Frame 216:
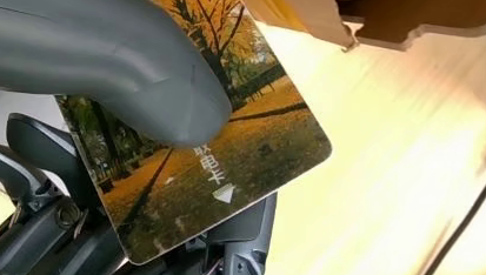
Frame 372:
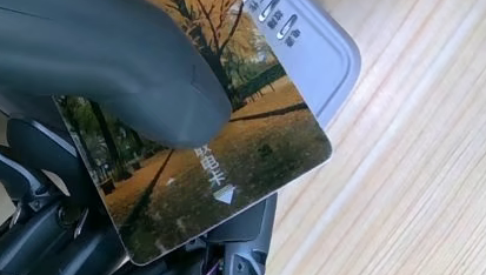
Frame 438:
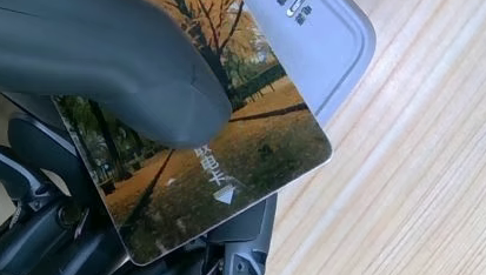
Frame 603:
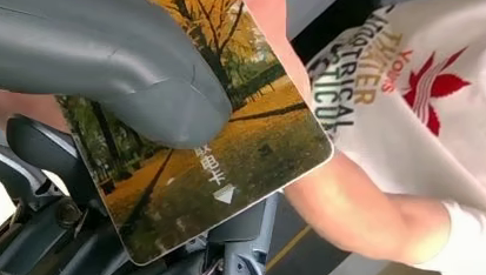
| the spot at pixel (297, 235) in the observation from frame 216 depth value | 0.316 m. |
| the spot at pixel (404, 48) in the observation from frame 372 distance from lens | 0.218 m. |
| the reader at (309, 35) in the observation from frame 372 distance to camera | 0.166 m. |
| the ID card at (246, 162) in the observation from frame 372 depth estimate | 0.130 m. |
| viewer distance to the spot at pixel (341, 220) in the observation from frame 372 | 0.220 m. |
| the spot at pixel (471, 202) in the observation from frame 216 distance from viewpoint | 0.383 m. |
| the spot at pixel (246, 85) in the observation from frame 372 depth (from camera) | 0.133 m. |
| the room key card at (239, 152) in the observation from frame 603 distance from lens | 0.128 m. |
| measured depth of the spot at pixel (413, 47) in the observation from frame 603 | 0.749 m. |
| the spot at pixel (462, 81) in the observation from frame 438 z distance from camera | 0.219 m. |
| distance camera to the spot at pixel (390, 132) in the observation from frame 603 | 0.716 m. |
